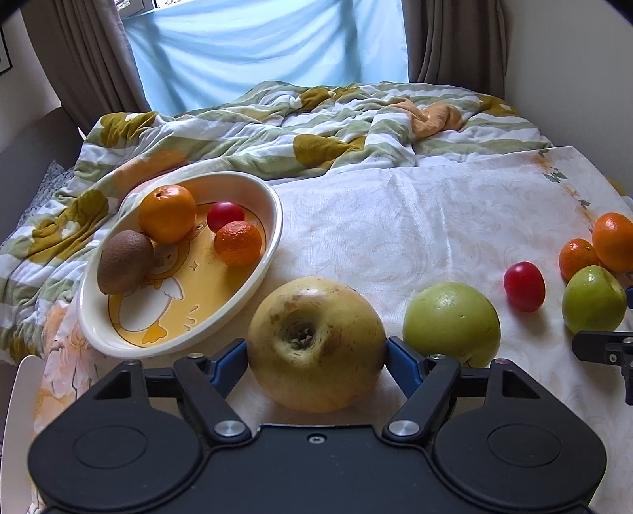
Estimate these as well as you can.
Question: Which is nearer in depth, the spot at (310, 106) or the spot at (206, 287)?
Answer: The spot at (206, 287).

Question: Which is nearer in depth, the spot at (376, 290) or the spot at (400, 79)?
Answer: The spot at (376, 290).

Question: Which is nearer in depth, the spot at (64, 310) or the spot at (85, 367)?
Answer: The spot at (85, 367).

